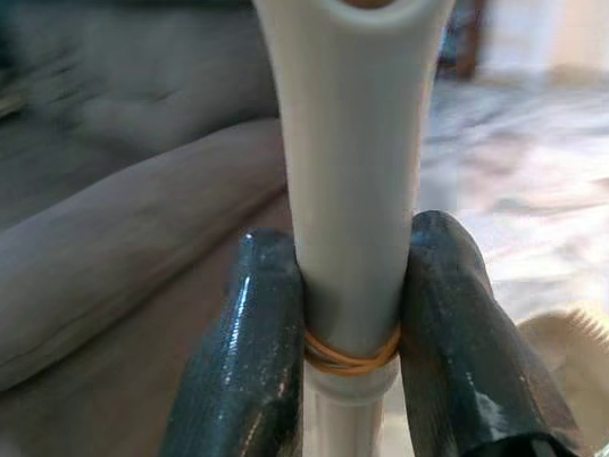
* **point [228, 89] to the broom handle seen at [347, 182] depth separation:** 76.8 cm
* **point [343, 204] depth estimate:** 7.0 cm
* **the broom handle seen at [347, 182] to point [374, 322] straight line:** 2.8 cm
